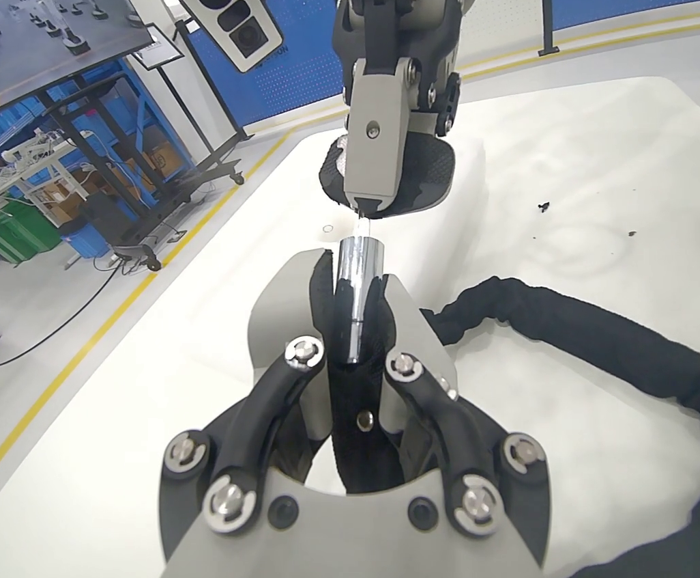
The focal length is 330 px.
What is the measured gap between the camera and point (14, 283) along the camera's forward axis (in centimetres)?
291.7

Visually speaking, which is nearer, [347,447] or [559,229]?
[347,447]

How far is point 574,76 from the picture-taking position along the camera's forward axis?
6.095 feet

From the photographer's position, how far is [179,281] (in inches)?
15.97

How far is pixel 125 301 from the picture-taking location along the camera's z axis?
1838 millimetres

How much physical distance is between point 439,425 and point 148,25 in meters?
3.302

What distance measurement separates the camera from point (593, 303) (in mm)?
218

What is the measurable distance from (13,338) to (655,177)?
3113mm

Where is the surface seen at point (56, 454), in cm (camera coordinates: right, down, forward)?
(-25.0, 14.1, 26.7)

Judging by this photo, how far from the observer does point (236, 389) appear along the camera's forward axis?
25.9 centimetres

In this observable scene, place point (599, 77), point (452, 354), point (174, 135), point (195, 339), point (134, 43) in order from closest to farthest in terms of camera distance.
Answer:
point (452, 354) < point (195, 339) < point (599, 77) < point (134, 43) < point (174, 135)

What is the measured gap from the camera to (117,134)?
6.927 ft

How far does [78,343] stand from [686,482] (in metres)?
2.233

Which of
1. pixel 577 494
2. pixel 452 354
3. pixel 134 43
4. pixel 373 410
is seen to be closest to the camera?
pixel 373 410

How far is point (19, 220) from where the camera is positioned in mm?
3038

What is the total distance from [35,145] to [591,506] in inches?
125.06

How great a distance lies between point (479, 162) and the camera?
1.080ft

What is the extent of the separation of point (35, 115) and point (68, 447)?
316.3cm

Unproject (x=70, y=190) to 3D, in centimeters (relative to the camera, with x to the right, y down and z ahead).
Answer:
(-199.7, -70.3, 225.7)

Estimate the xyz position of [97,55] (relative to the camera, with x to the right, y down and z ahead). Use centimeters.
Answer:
(-150.3, -138.5, 182.1)

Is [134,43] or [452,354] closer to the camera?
[452,354]

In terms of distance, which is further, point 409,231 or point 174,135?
point 174,135

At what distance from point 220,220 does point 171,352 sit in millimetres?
2045
